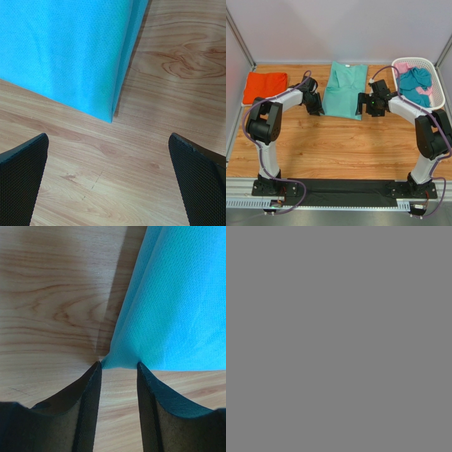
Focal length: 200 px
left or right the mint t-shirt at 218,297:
Right
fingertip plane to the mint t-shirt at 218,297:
3.6 cm
